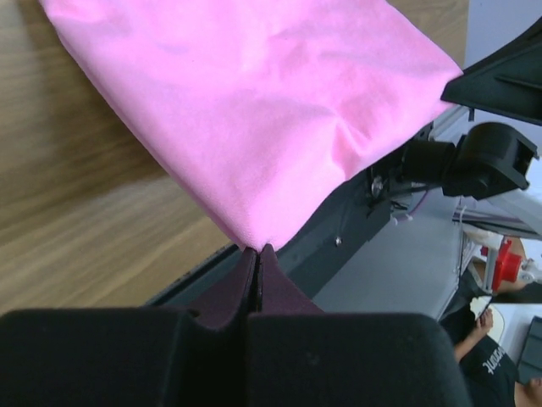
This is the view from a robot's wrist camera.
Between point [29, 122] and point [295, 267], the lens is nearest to point [29, 122].
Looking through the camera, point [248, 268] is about 0.108 m away.
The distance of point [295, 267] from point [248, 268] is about 0.251 m.
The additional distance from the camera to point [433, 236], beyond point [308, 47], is 0.456 m.
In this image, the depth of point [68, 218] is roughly 0.188 m.
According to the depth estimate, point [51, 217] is 0.182 m from the camera.
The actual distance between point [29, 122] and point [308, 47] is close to 0.178 m.
